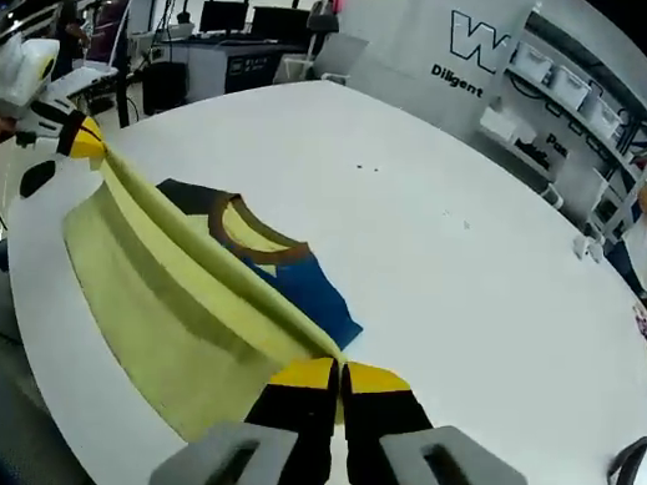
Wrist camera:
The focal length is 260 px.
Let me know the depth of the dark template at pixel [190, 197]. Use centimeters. roughly 32.1 centimeters
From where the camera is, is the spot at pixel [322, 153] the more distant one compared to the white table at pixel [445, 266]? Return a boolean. true
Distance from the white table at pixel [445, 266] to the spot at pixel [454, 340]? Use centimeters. roughly 11.9 centimeters
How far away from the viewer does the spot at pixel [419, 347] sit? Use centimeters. roughly 25.2 centimeters
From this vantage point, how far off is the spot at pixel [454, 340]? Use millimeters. roughly 264 millimeters
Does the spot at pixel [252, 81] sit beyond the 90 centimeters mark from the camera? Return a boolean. true
